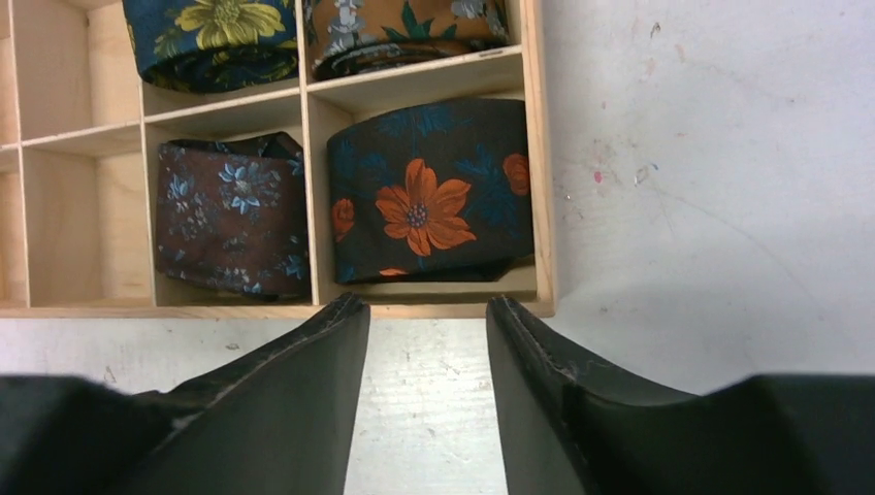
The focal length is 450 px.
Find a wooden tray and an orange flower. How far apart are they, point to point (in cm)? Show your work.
Wooden tray: pixel (101, 190), depth ≈ 33.0 cm
Orange flower: pixel (420, 210), depth ≈ 18.3 cm
Gap in the image plane ≈ 24.4 cm
Depth gap = 33.0 - 18.3 = 14.7 cm
Straight-line distance = √(gap in the image plane² + depth gap²) = √(24.4² + 14.7²) = 28.5 cm
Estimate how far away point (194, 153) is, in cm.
21.6
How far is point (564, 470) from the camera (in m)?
0.064
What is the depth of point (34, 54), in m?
0.299
